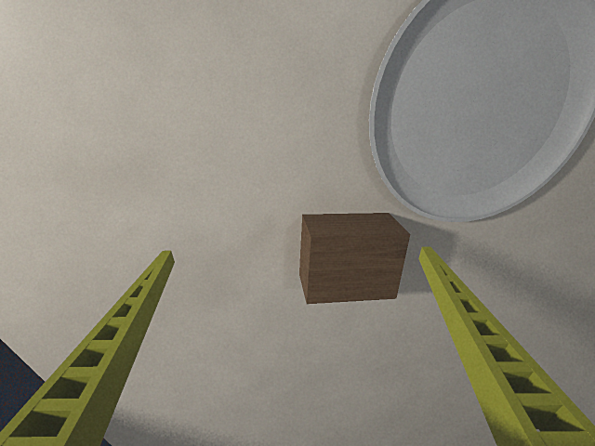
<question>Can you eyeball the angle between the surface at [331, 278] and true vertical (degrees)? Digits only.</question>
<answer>90</answer>
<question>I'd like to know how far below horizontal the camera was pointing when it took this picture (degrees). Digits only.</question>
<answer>63</answer>
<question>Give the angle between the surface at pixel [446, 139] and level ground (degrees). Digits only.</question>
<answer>0</answer>
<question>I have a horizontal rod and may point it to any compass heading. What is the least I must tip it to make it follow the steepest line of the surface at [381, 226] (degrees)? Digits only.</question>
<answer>90</answer>
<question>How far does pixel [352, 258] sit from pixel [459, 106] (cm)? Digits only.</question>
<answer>15</answer>
